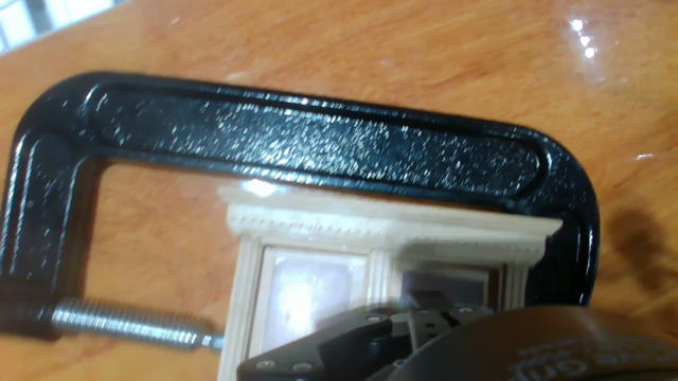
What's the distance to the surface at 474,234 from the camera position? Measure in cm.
22.1
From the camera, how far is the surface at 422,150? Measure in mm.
239
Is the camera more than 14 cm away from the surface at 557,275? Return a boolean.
True
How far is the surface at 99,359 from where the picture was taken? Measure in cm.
24.9
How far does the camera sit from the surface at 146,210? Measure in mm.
252
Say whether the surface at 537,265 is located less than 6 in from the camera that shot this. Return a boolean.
False
